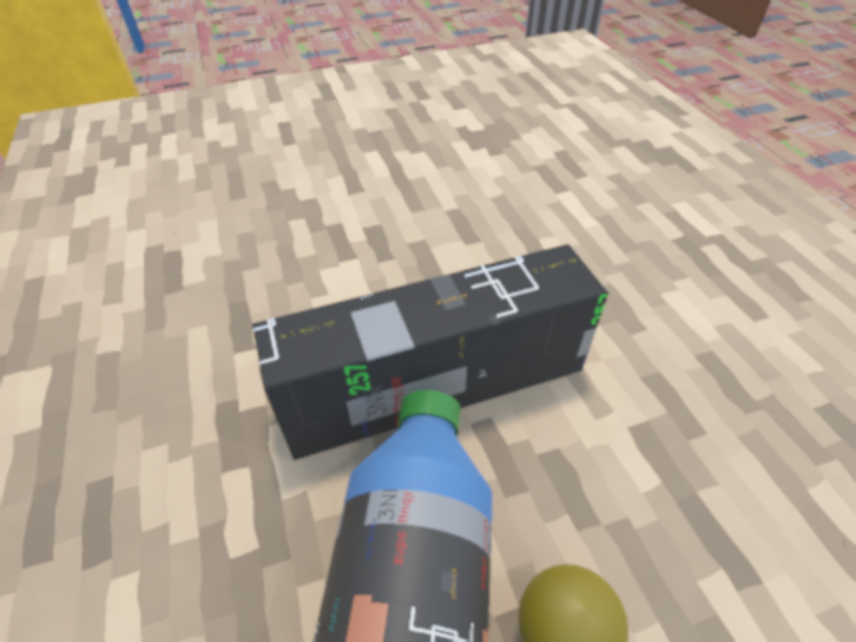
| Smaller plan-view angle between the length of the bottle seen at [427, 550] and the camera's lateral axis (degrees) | 84 deg |
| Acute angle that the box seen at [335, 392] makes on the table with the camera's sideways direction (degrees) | 19 deg |
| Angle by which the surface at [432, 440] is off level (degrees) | 35 deg |
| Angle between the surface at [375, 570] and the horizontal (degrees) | 18 deg |
